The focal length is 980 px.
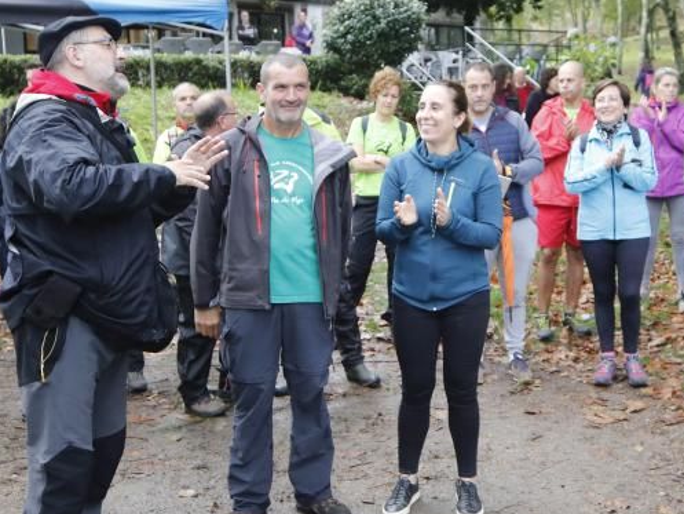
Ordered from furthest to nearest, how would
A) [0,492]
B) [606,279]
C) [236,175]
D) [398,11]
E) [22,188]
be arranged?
[398,11] → [606,279] → [0,492] → [236,175] → [22,188]

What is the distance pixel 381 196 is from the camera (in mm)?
4775

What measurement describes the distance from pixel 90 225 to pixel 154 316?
428mm

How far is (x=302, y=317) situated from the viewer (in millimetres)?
4608

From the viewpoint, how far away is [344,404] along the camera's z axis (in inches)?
266

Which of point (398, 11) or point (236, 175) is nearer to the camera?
point (236, 175)

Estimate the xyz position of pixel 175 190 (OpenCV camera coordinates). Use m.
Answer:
(-0.62, -0.25, 3.75)

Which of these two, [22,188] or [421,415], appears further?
[421,415]

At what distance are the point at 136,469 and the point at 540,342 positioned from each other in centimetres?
365

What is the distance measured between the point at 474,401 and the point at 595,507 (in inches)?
35.1

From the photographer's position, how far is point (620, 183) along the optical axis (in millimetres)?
6645

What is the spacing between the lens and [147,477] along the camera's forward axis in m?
5.62

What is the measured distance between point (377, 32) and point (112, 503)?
1767cm

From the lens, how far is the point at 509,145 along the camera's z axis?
711 centimetres

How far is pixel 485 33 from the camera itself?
25.4 metres

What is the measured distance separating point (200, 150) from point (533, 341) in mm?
4923

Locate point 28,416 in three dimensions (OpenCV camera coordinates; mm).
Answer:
(-1167, 597, 3812)

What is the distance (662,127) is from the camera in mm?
8258

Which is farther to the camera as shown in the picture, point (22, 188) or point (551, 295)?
point (551, 295)

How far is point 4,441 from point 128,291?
3.09 metres

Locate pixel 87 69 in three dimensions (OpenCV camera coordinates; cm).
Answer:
(-95, -71, 378)

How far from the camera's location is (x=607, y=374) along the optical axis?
681 centimetres

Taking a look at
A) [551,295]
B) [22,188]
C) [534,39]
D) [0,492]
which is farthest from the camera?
[534,39]
